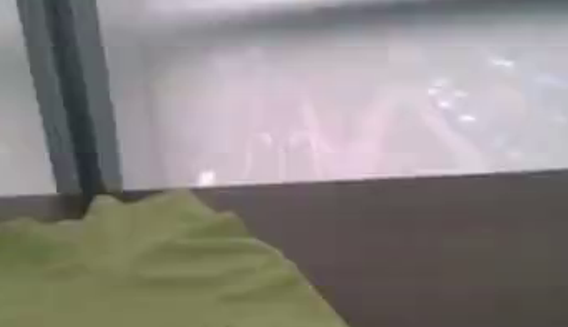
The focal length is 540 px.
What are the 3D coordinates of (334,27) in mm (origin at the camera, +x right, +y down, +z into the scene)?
(59, -167, 713)

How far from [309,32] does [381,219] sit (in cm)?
32.9

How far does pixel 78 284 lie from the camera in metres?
0.371

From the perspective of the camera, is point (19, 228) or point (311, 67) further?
point (311, 67)

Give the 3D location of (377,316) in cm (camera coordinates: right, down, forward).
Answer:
(5.7, 9.4, 33.6)

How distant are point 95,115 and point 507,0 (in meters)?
0.530

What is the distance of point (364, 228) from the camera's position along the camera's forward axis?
45.4 centimetres

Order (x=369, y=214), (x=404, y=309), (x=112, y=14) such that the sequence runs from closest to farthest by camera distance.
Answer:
(x=404, y=309) < (x=369, y=214) < (x=112, y=14)

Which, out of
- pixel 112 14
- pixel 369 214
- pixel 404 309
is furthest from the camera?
pixel 112 14

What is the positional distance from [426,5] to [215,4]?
256 mm

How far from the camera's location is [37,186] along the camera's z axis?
736 millimetres

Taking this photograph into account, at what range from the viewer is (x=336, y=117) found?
75.3 centimetres

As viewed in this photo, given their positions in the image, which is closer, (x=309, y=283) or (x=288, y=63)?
(x=309, y=283)

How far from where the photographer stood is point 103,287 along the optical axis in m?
0.365

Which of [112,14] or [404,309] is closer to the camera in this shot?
[404,309]

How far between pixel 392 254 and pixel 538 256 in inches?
3.85

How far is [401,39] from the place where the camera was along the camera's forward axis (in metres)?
0.721

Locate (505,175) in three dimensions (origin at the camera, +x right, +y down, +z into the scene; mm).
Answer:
(207, 13, 547)

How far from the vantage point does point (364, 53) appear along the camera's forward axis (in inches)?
28.61

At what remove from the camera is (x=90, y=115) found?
712 millimetres

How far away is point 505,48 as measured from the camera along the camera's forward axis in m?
0.730

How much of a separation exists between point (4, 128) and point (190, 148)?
25.7cm

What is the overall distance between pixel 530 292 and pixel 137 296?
0.254 m
